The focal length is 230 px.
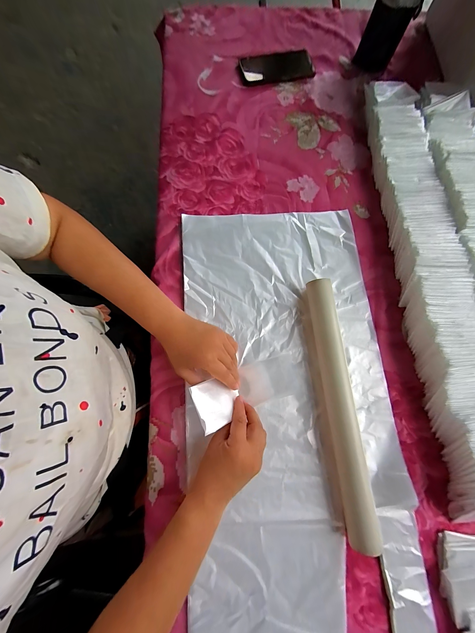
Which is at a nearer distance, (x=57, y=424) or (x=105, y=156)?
(x=57, y=424)

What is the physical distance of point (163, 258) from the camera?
0.398m

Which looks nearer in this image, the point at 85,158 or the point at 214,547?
the point at 214,547

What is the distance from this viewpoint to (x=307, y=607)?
0.926 ft

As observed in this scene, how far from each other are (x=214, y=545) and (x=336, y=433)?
0.218 m

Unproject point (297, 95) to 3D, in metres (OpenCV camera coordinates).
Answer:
(0.128, -0.474, 0.484)

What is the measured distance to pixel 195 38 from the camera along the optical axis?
0.498 m

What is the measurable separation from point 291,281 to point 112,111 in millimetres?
1459

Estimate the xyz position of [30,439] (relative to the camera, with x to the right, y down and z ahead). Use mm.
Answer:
(-162, 96, 176)

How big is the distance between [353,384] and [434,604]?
0.937ft

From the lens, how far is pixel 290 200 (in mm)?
434

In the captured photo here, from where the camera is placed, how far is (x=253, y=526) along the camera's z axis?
11.85 inches

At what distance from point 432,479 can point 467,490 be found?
36mm

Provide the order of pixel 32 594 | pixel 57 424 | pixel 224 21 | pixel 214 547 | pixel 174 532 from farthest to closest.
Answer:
pixel 224 21
pixel 32 594
pixel 214 547
pixel 174 532
pixel 57 424

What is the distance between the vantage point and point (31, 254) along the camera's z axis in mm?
254

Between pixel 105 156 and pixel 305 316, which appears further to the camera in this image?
pixel 105 156

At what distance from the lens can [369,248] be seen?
409mm

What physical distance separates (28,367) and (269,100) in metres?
0.617

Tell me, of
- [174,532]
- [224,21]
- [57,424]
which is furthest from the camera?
[224,21]

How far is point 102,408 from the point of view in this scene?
0.240m

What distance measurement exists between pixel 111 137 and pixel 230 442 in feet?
5.136

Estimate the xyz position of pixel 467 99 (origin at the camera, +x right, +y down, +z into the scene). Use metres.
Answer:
(0.428, -0.404, 0.420)

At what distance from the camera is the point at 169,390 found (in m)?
0.346
